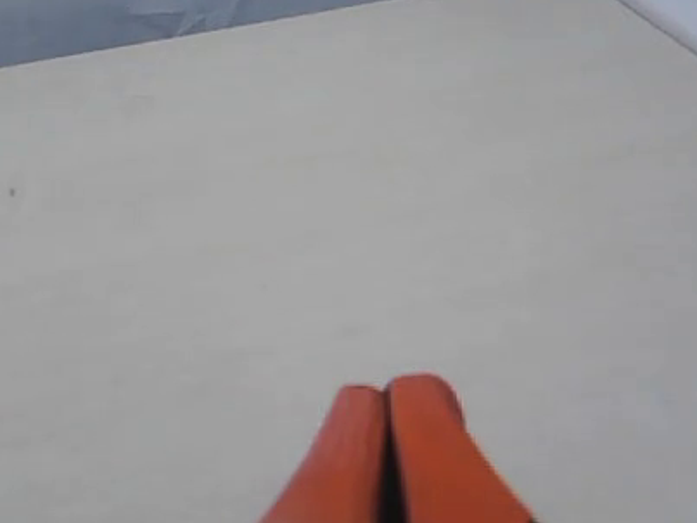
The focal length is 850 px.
[request] If you measured from the camera, would the surface at x=223, y=393 or the surface at x=457, y=101 be closer?
[reply] the surface at x=223, y=393
[request] I need to know if the surface at x=601, y=361 is closer than 20 cm to the camera.
[reply] no
[request] What's the depth to the surface at x=609, y=413? Round it.
[reply] about 33 cm
[request] Depth of the surface at x=2, y=106 from the viewer? Round it.
[reply] about 58 cm
